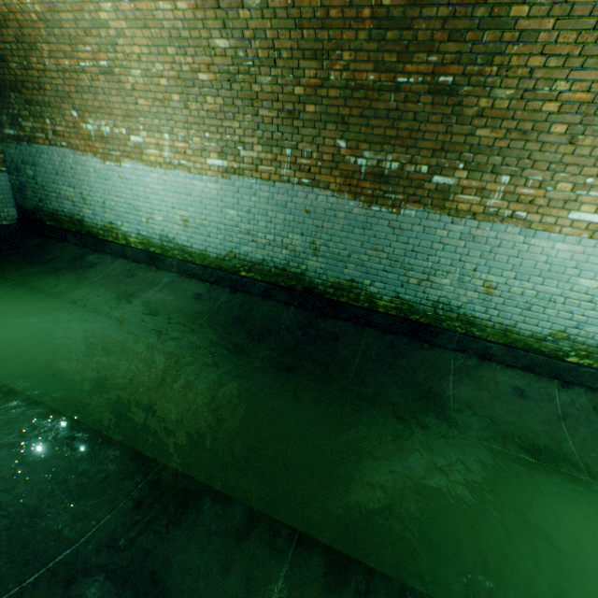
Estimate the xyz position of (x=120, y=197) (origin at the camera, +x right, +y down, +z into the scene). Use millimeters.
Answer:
(-3457, -1959, 5777)

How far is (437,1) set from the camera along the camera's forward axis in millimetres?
2834

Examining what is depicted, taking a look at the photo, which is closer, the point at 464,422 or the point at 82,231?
the point at 464,422

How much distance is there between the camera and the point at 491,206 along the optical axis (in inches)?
147

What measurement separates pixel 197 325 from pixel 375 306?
9.18ft

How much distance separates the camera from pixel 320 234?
4633 mm

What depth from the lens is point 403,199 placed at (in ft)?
13.3

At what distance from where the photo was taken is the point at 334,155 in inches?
163

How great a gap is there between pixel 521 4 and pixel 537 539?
4642 mm

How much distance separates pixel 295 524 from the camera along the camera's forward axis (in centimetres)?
236

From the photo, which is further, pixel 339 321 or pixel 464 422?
pixel 339 321

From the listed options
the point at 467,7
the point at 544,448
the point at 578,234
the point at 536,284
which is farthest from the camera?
the point at 536,284

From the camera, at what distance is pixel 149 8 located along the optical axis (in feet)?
12.5

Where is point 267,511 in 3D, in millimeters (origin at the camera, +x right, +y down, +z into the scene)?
(-254, 1722, 2422)

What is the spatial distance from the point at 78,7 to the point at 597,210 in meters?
7.11

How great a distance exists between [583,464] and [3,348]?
22.6 ft

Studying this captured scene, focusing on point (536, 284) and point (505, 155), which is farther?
point (536, 284)

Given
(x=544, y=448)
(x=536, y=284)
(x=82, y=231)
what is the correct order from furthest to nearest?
(x=82, y=231)
(x=536, y=284)
(x=544, y=448)

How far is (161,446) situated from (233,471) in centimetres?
74

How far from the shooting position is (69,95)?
527 centimetres

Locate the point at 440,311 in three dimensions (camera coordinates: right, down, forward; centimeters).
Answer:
(207, 18, 438)

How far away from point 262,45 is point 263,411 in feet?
14.5

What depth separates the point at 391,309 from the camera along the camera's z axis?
183 inches
